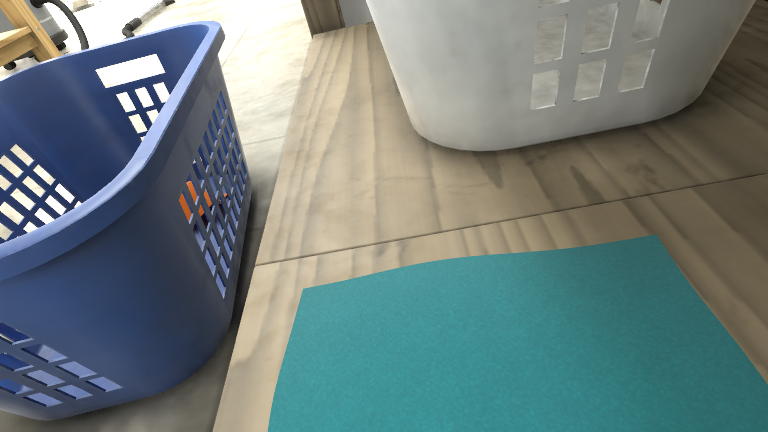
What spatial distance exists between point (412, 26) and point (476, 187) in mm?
132

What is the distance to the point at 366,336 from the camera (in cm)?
25.7

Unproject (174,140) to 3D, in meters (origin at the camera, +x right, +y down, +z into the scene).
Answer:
(-0.198, -0.071, 0.398)

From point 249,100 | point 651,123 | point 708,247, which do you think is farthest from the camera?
point 249,100

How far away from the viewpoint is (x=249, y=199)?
2.460ft

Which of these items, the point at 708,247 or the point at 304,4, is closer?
the point at 708,247

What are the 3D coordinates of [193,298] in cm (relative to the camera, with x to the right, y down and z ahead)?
(-20.5, 8.9, 45.4)

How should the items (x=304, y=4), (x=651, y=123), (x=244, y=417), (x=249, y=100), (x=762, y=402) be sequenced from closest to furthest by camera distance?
(x=762, y=402) < (x=244, y=417) < (x=651, y=123) < (x=304, y=4) < (x=249, y=100)

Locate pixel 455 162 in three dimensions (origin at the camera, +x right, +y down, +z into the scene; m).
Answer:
(0.064, -0.048, 0.376)

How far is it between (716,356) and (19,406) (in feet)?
2.037

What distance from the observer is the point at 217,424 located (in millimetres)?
235

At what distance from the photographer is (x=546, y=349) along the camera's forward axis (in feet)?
0.748

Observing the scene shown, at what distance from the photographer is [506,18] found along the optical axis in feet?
0.932

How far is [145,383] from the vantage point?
1.531ft

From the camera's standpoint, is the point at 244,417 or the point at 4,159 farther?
the point at 4,159

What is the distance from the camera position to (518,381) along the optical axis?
218mm

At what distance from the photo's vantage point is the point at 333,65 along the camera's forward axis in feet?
2.043

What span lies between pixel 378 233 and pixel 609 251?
15.9cm

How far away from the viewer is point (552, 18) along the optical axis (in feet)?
1.894

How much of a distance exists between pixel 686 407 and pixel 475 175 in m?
0.213

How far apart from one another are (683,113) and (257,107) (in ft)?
3.085

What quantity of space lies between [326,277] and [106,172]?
2.300ft
